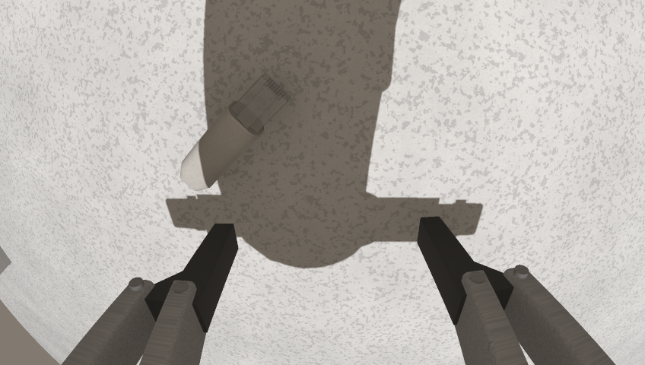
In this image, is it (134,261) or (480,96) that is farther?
(134,261)

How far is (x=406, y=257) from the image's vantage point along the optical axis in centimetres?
13.2

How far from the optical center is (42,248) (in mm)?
174

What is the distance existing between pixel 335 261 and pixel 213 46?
0.102m

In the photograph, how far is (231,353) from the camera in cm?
19.8

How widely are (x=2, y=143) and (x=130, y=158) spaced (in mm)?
129

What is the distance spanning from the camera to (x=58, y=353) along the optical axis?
350 millimetres

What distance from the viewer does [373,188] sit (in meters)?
0.116

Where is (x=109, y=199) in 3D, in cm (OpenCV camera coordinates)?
(-11.1, 0.9, 13.5)

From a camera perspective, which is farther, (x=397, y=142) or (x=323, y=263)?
(x=323, y=263)

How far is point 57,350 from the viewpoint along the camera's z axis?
34.1 centimetres

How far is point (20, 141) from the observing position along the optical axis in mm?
123

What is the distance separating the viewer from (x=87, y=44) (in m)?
0.094

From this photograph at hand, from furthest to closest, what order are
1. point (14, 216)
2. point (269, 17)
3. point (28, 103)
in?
point (14, 216) > point (28, 103) > point (269, 17)

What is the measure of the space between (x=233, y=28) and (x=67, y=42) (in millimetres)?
84

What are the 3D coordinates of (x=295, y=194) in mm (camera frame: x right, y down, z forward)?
(-11, 5, 121)

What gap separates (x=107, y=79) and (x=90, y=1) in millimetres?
35

